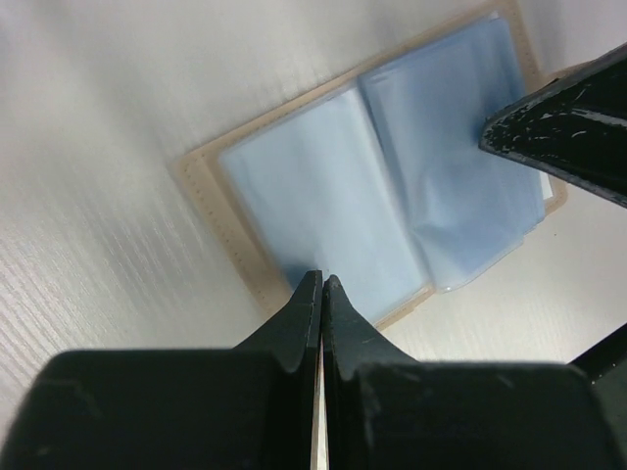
Question: Give the depth of point x=531, y=55 relative to the camera.
a. 0.048 metres b. 0.091 metres c. 0.174 metres
Answer: c

Question: What is the distance between point x=466, y=404 and point x=531, y=55, measured point to point?
a. 0.408 metres b. 0.193 metres c. 0.091 metres
Answer: b

Question: Measure the straight-line distance from point x=532, y=59 to point x=559, y=257.
a. 0.221 metres b. 0.048 metres c. 0.103 metres d. 0.476 metres
Answer: c

Question: Give the range difference of point x=532, y=59 relative to point x=466, y=404.
a. 0.248 metres b. 0.144 metres c. 0.429 metres d. 0.083 metres
Answer: b

